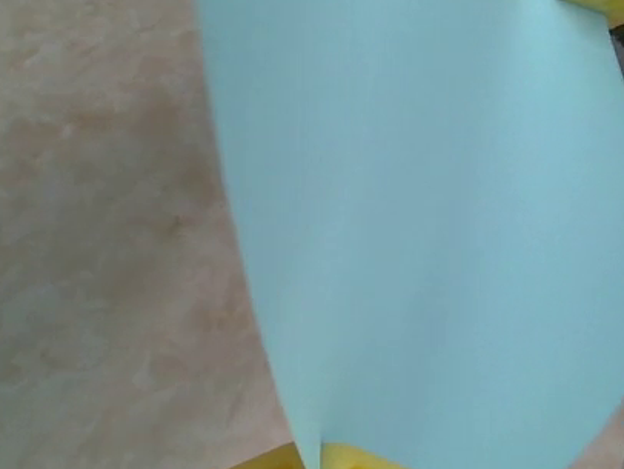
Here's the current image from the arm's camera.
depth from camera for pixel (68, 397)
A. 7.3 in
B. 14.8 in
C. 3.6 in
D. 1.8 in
B. 14.8 in
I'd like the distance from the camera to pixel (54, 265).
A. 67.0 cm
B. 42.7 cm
B. 42.7 cm
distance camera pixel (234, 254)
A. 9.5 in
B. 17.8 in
B. 17.8 in
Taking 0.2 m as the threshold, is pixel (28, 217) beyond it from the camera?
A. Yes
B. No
A. Yes
